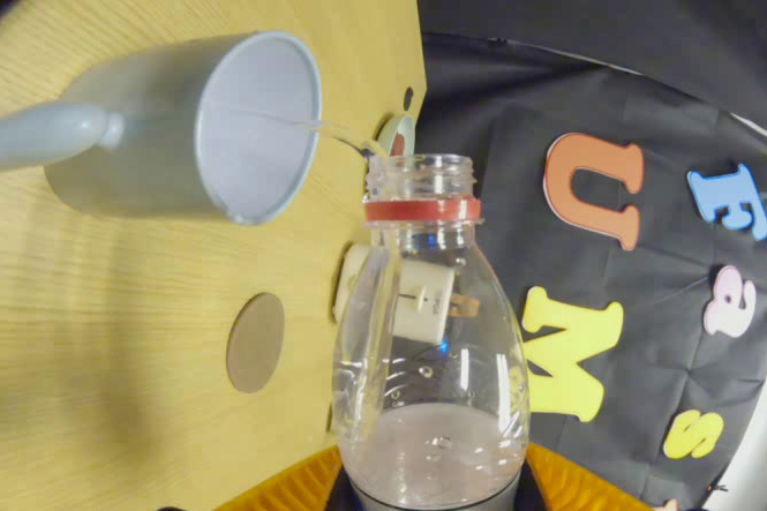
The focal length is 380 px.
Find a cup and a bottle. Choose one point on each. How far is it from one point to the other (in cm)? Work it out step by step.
Cup: at (174, 137), depth ≈ 7.6 cm
Bottle: at (430, 411), depth ≈ 9.6 cm
Gap across the image ≈ 11.0 cm
Depth gap = 9.6 - 7.6 = 2.0 cm
Distance = sqrt(gap across the image^2 + depth gap^2) = sqrt(11.0^2 + 2.0^2) = 11.2 cm
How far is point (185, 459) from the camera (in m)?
0.263
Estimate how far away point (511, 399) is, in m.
0.102
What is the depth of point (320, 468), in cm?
11.7
